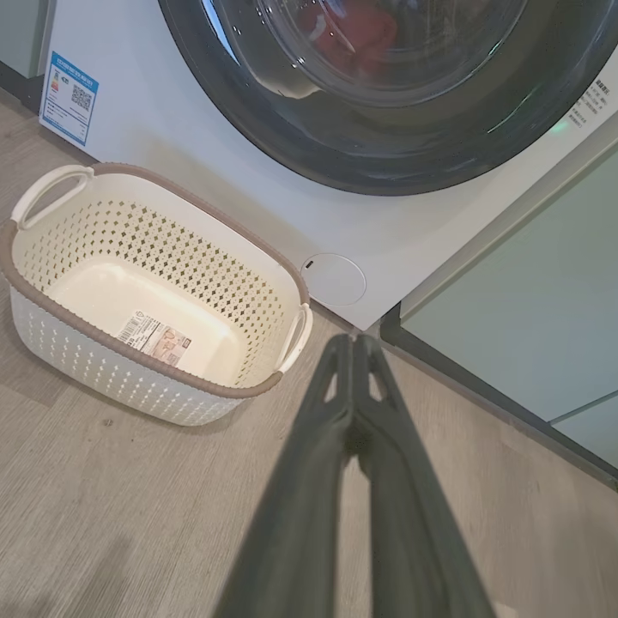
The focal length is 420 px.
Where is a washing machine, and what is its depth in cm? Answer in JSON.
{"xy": [361, 118], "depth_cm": 51.0}
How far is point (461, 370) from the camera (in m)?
0.857
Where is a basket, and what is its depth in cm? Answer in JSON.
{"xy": [163, 307], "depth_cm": 59.8}
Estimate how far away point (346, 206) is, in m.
0.621
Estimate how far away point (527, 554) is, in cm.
76.4
